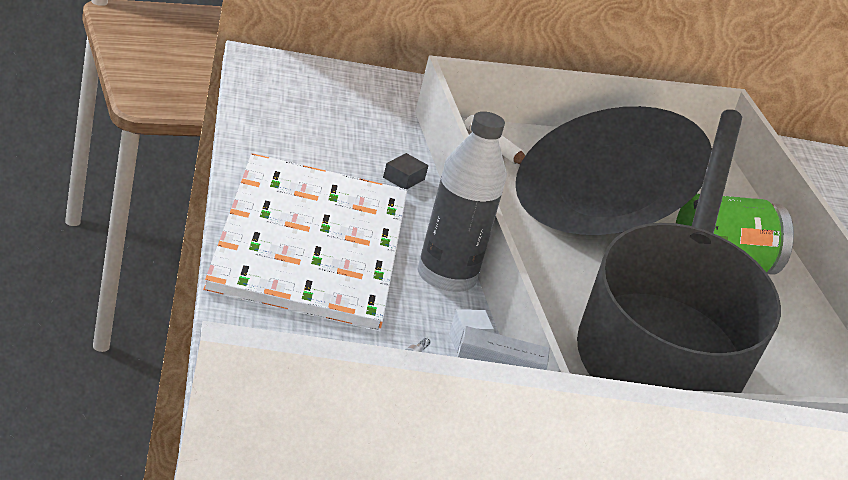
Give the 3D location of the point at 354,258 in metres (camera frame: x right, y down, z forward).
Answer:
(-0.068, 0.018, 1.579)

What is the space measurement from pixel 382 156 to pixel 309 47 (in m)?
0.29

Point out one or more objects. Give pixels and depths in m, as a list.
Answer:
- pot (681, 298): 1.596 m
- plate (613, 170): 1.786 m

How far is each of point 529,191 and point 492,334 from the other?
0.41m

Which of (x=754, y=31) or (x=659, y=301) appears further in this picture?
(x=754, y=31)

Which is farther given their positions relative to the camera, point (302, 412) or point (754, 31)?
point (754, 31)

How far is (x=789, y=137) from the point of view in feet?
6.73

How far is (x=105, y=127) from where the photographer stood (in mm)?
3361

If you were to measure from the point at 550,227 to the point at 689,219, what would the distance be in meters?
0.15

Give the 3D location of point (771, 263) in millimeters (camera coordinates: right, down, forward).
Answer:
(364, 25, 1693)

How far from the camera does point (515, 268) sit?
1.52m

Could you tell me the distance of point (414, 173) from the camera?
5.683ft

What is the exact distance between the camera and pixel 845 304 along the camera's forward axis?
169.2 cm

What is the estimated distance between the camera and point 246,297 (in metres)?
1.50

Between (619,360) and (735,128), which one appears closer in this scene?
(619,360)

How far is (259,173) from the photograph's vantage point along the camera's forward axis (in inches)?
65.86

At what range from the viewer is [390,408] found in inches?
39.64

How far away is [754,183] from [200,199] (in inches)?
28.35
